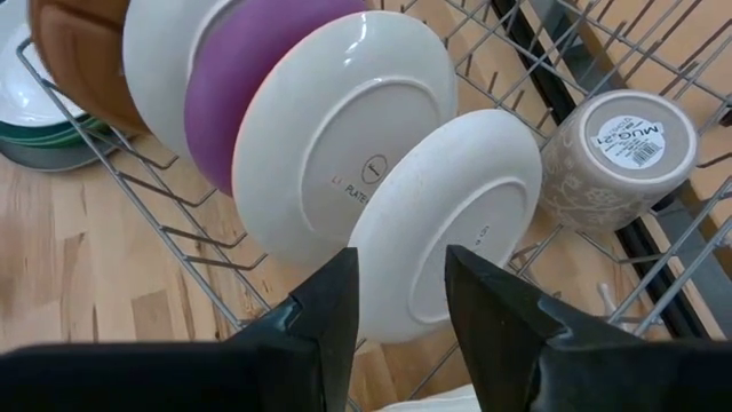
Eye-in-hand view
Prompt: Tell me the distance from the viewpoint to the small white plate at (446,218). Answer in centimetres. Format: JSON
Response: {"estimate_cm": 21.8}

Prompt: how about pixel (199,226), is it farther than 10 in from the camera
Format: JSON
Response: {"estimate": true}

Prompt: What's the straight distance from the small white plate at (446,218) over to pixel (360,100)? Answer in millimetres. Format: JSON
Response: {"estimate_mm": 93}

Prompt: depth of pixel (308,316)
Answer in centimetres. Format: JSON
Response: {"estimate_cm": 6.5}

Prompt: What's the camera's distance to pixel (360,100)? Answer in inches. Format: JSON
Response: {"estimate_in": 9.4}

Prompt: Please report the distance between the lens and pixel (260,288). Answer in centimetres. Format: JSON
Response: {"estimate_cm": 41.9}

